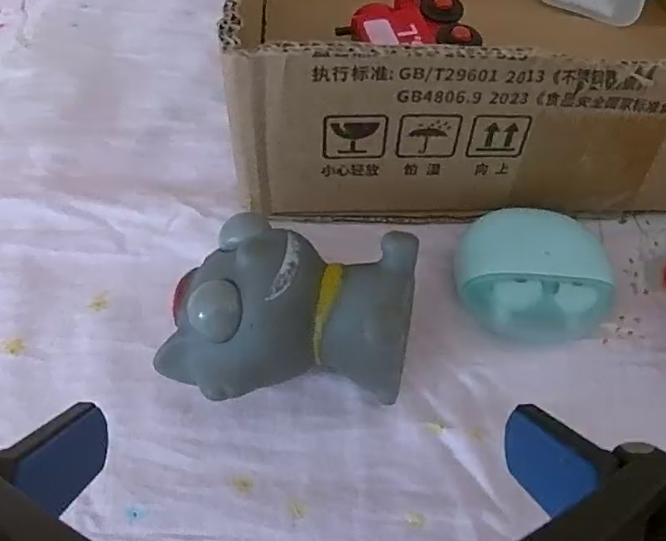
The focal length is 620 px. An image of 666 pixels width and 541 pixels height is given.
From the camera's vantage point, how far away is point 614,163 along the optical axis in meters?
0.207

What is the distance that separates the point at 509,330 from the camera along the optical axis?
0.196 metres

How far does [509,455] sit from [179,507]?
9.4 centimetres

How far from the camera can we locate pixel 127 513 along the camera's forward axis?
0.162 meters

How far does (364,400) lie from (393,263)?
0.046 metres

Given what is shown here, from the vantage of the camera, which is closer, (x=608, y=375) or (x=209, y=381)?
(x=209, y=381)

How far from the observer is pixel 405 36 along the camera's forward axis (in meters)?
0.227

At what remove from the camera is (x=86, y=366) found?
0.187m

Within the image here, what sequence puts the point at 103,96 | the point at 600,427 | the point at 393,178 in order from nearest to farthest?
the point at 600,427 → the point at 393,178 → the point at 103,96

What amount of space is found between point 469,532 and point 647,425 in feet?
0.244

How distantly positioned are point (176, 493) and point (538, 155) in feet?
0.526

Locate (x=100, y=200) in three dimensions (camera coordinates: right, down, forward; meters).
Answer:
(-0.089, -0.027, 0.224)

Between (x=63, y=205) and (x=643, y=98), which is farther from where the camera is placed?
(x=63, y=205)

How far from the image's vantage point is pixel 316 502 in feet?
0.555

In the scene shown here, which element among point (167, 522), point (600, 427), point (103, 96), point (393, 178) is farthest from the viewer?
point (103, 96)

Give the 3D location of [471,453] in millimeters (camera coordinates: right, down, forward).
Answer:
(42, 56, 179)

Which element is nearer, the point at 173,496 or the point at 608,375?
the point at 173,496

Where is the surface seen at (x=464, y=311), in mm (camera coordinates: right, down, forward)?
(45, 14, 208)

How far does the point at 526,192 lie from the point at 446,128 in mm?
48

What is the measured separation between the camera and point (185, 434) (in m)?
0.178

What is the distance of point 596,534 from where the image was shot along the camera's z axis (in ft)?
0.224

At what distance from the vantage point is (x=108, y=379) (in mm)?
186

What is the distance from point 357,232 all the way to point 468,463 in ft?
0.300
